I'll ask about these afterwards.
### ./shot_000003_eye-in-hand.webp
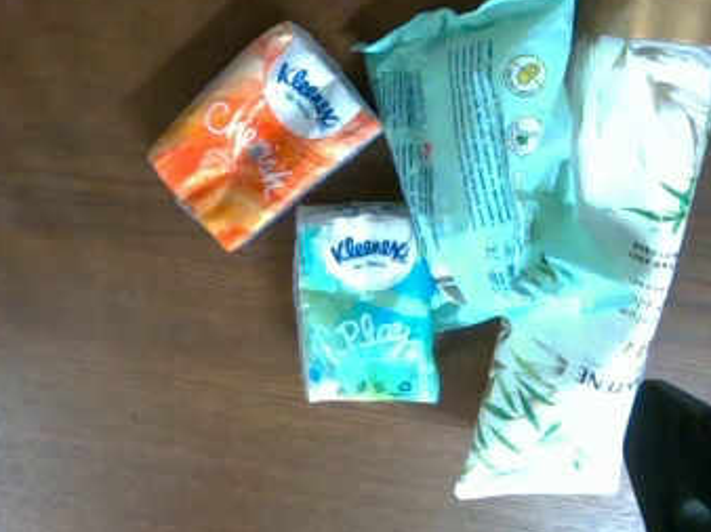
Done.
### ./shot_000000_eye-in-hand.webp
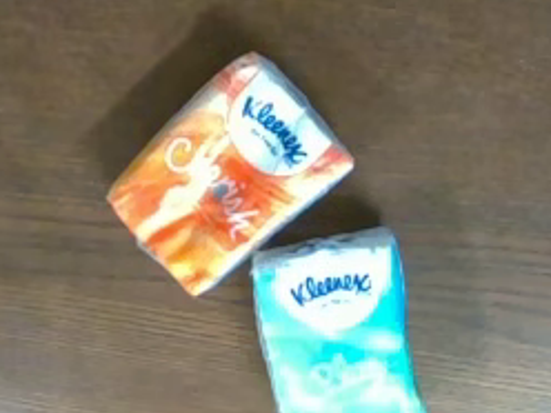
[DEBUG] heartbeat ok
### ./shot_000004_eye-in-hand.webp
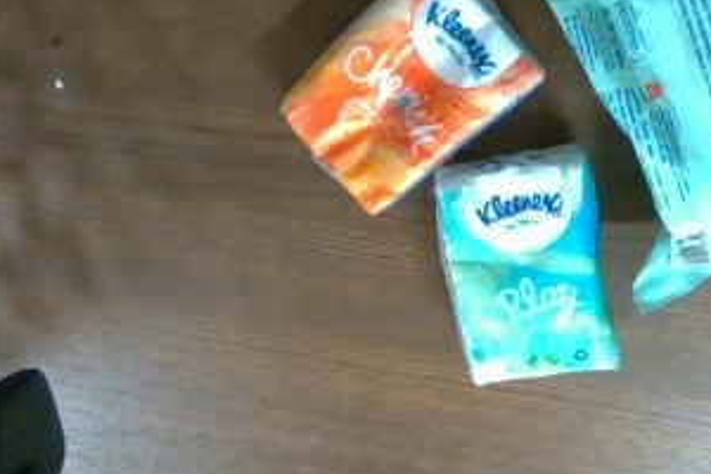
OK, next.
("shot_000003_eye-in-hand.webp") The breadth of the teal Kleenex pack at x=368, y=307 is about 0.05 m.
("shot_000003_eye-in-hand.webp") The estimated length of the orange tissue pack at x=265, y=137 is 0.08 m.
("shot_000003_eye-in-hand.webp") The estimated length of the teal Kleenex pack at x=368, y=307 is 0.08 m.
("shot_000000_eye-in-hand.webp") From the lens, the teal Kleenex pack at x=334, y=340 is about 0.25 m away.
